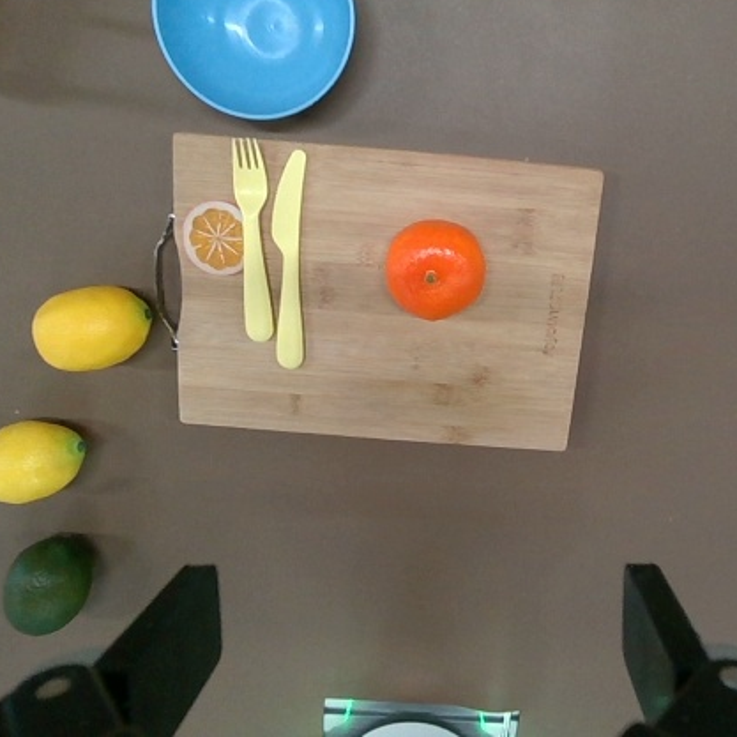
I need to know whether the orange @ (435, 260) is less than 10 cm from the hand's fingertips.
No.
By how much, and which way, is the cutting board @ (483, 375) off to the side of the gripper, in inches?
1 right
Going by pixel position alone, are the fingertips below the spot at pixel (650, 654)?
No.
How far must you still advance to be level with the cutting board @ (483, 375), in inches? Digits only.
16
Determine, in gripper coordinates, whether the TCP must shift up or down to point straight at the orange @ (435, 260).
up
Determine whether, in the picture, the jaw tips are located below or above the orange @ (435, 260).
Below.
